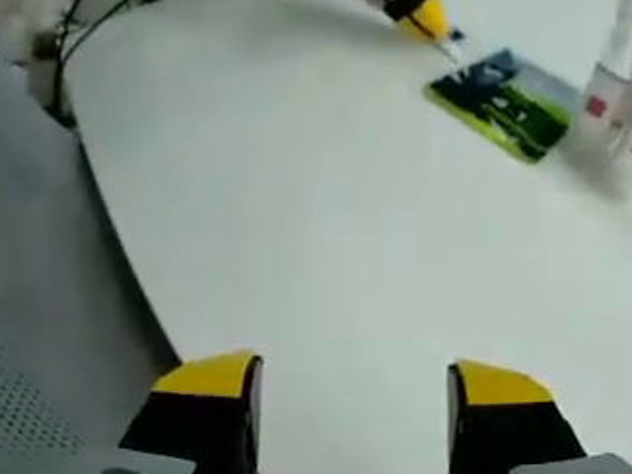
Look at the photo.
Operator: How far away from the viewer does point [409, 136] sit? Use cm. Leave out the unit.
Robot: 28.9
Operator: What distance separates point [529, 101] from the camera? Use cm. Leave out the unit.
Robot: 31.5
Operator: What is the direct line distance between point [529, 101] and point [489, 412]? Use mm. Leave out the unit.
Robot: 320
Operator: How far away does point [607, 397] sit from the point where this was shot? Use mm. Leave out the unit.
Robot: 172
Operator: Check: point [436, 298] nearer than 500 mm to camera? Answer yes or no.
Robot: Yes
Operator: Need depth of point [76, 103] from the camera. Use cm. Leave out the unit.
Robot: 31.1
